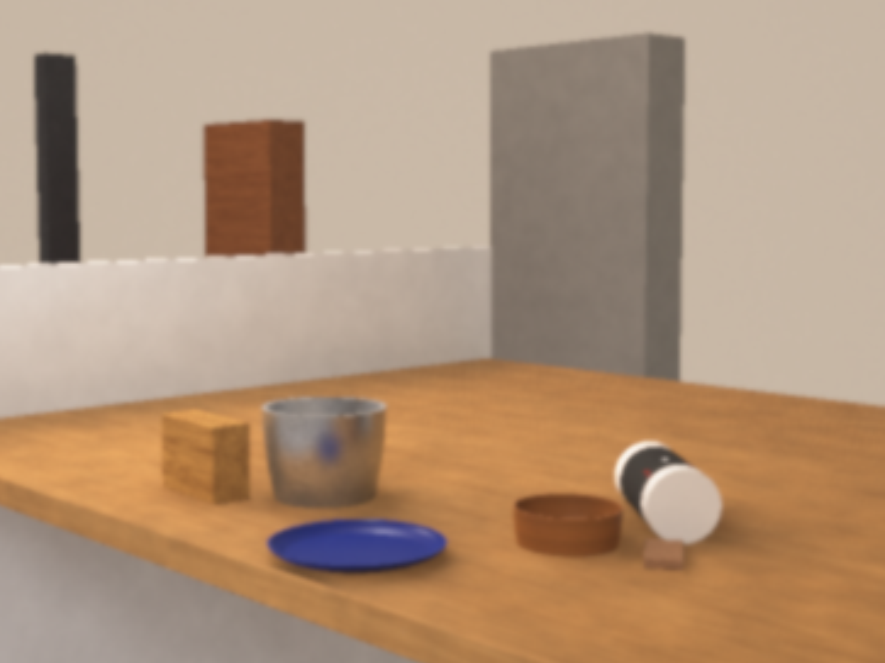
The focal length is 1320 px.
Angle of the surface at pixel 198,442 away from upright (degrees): 0 degrees
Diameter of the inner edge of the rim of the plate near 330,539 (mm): 131mm
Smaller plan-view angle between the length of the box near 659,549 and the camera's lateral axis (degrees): 81 degrees
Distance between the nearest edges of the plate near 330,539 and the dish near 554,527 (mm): 57mm
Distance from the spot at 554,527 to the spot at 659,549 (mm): 78mm
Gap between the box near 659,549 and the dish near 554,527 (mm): 18mm
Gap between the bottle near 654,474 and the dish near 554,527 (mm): 17mm
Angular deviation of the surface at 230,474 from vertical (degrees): 0 degrees
